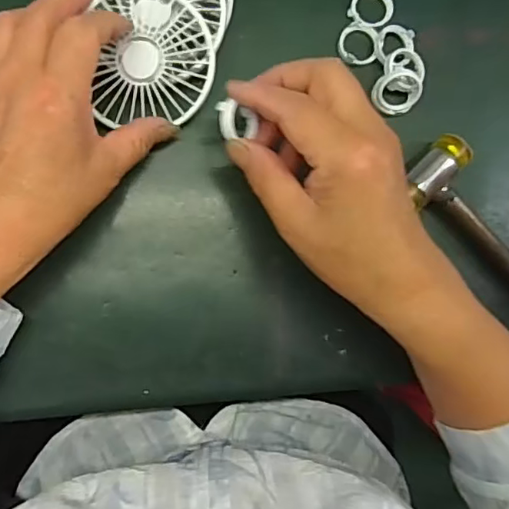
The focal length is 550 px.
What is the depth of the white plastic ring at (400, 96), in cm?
35.7
